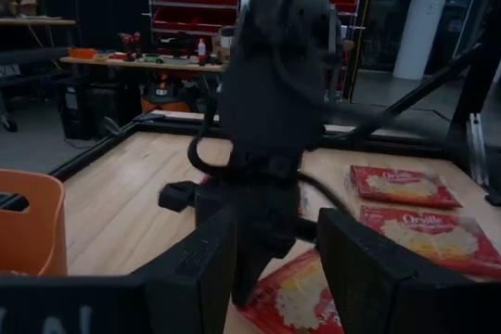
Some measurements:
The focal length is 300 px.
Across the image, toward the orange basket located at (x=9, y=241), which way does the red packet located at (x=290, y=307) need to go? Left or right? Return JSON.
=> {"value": "left"}
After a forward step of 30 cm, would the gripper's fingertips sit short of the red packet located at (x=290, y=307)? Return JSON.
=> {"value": false}
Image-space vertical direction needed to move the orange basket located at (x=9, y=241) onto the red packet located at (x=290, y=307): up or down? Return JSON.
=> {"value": "down"}
